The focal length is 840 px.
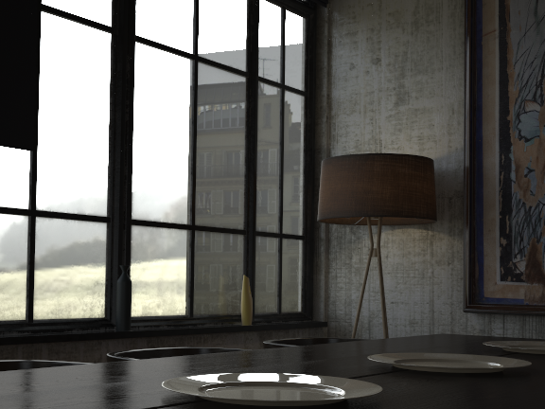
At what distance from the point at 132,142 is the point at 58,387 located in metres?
2.76

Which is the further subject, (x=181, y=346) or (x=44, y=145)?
(x=181, y=346)

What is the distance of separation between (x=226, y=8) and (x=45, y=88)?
162cm

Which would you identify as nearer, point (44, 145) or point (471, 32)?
point (44, 145)

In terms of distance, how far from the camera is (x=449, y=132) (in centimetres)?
560

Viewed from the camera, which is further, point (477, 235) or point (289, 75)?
point (289, 75)

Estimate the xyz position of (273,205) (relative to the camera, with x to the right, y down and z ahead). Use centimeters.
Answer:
(1, 1, 575)

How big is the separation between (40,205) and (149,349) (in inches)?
45.1

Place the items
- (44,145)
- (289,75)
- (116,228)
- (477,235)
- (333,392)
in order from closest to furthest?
(333,392), (44,145), (116,228), (477,235), (289,75)

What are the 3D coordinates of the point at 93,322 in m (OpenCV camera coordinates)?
(-0.95, 0.62, 4.37)

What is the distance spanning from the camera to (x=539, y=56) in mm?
5237

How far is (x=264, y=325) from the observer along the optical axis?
17.5 ft

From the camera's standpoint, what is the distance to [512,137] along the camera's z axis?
208 inches

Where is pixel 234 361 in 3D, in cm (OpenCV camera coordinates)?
(-13, 54, 284)

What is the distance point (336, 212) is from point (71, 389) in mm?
3283

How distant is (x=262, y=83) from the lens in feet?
18.7

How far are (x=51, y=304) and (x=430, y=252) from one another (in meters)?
2.60

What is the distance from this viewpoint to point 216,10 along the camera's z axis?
210 inches

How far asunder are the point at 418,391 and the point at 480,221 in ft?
11.1

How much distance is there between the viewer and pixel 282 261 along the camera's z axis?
5798 mm

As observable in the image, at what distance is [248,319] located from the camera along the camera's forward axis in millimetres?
5253

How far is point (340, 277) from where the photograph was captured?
6001mm

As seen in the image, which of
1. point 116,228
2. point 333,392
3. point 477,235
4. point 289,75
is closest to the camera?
point 333,392
